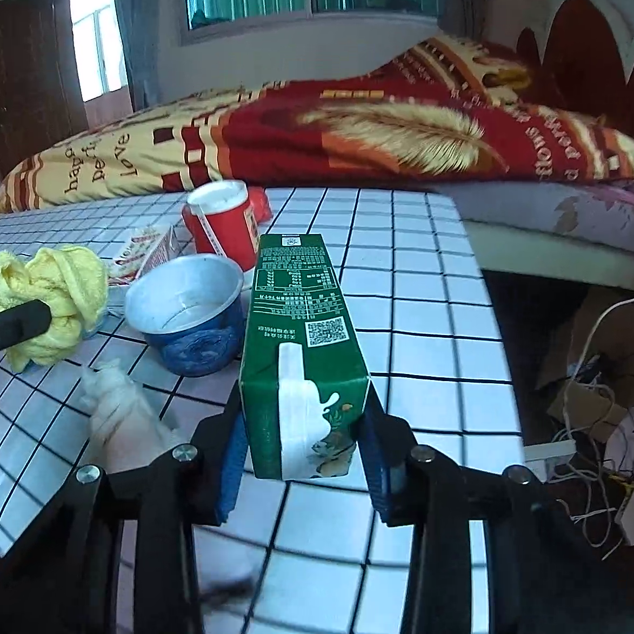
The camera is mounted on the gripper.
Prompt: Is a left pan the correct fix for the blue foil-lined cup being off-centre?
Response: yes

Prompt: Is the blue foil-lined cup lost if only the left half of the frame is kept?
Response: no

